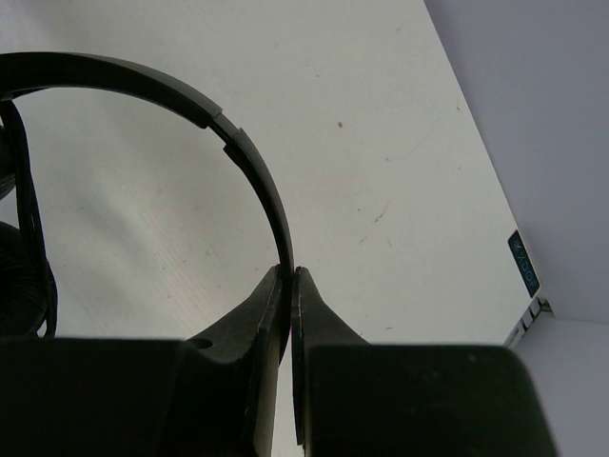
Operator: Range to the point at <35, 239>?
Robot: 166 mm
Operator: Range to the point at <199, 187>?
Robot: 325 mm
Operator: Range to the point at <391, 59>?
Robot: 446 mm
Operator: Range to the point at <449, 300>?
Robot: 481 mm
